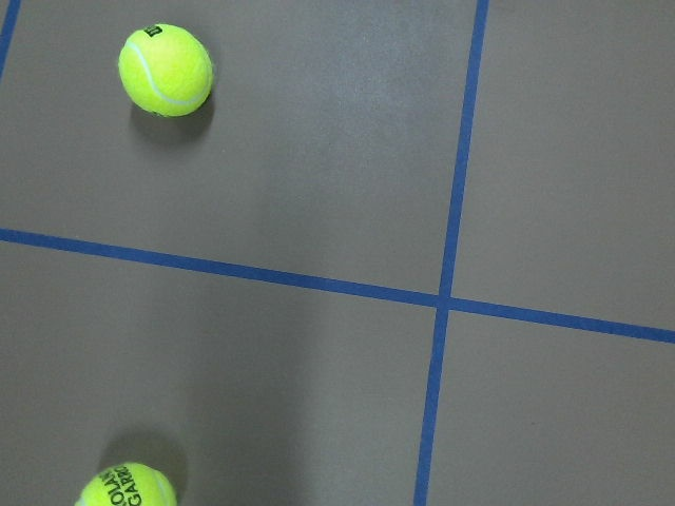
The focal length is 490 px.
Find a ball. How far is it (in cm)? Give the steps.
Pixel: (165, 65)
Opposite edges: (119, 70), (212, 70)
Size in pixels = 212 − 119 = 93 px
True size ≈ 6.7 cm
Depth = focal length × true size / size in pixels = 490 × 6.7 / 93 = 35.3 cm
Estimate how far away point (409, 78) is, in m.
0.411
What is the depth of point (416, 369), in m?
0.387
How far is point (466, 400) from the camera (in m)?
0.385
